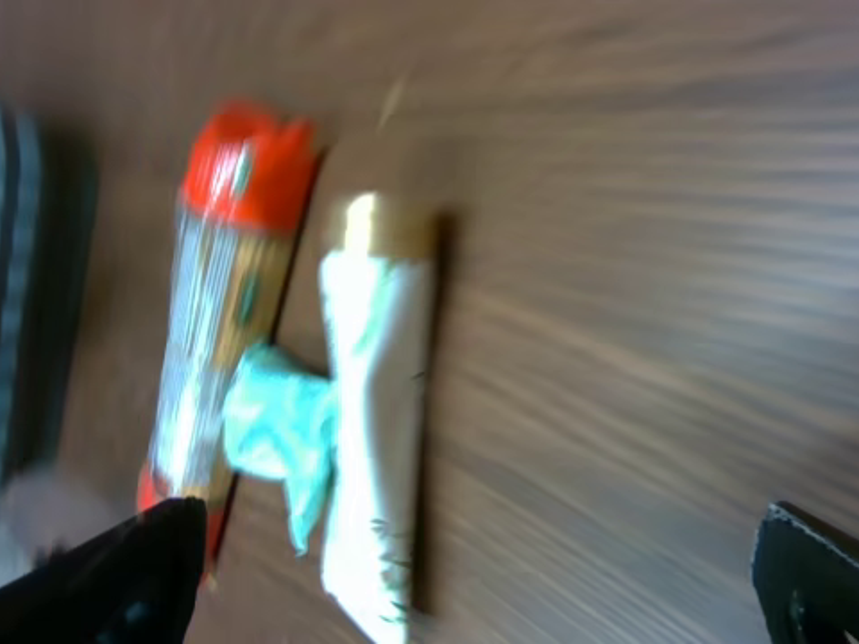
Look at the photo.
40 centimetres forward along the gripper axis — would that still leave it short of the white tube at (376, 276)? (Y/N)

N.

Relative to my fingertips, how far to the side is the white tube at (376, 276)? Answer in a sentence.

In the left-right direction, the white tube at (376, 276) is displaced from the claw by 0.044 metres left.

